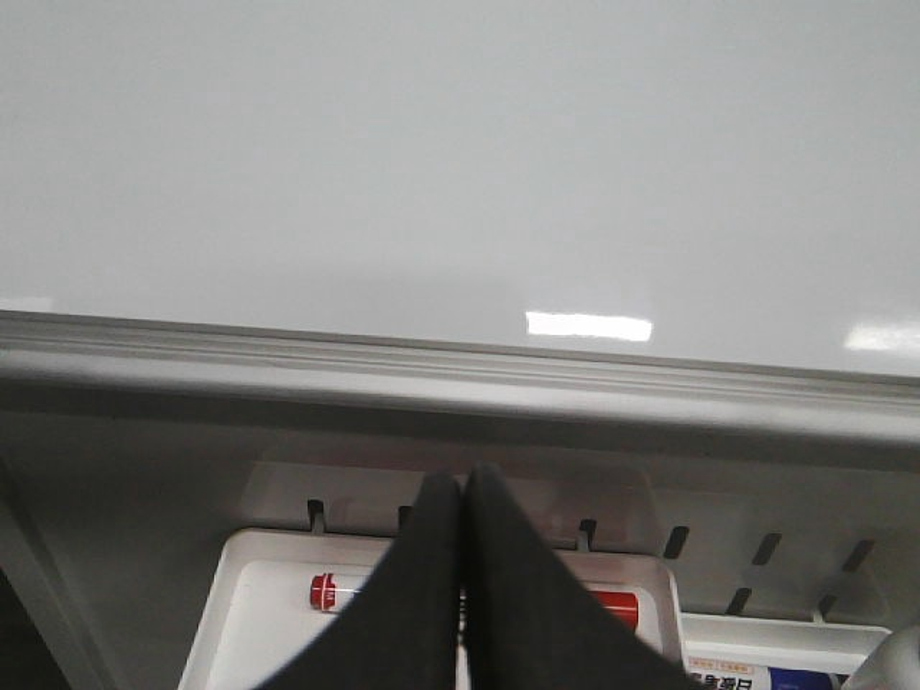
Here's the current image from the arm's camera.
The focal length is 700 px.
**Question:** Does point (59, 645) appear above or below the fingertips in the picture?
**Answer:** below

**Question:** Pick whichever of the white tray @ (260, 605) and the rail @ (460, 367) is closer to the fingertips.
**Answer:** the rail

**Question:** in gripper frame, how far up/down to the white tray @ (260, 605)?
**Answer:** 14.8 cm down

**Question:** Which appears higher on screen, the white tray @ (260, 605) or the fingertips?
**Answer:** the fingertips

